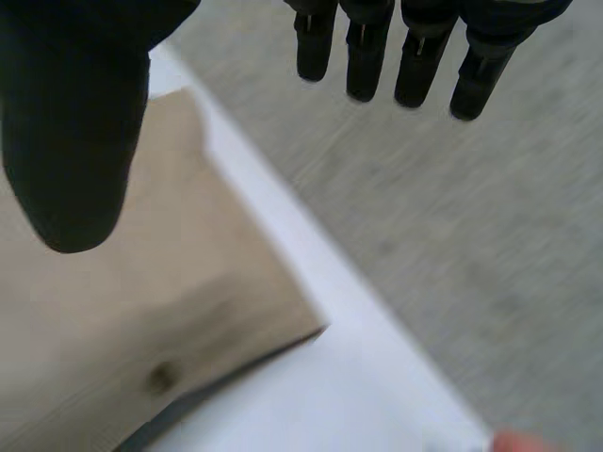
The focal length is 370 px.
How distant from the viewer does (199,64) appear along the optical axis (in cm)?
80.2

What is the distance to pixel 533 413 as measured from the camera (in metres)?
0.56

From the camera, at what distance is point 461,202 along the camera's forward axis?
581 mm

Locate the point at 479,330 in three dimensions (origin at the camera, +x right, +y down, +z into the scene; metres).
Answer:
(0.286, 0.170, 0.583)

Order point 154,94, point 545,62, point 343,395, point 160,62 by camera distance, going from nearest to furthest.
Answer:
point 343,395 → point 545,62 → point 154,94 → point 160,62

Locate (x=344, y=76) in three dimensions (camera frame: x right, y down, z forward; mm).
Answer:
(81, -258, 652)

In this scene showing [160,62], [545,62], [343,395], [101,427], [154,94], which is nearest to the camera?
[101,427]

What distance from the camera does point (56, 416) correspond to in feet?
0.73

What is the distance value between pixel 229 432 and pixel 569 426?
53.1 cm

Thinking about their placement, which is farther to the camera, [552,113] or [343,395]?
[552,113]

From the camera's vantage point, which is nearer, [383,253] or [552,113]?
[552,113]

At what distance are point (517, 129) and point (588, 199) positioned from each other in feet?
0.44

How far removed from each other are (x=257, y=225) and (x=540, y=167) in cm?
41.3

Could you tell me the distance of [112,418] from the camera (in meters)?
0.24

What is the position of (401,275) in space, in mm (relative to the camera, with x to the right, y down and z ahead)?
(177, 90, 634)

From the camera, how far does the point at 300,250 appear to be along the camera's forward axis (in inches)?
22.72

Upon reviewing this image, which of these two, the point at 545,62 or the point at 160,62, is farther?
the point at 160,62

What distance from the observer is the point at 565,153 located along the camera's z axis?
51.2cm

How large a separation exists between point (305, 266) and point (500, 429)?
40.6 cm

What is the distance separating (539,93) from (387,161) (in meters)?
0.23

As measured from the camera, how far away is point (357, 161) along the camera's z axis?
0.66 metres

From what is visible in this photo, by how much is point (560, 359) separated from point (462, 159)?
0.33m

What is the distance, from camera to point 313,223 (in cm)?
69.2
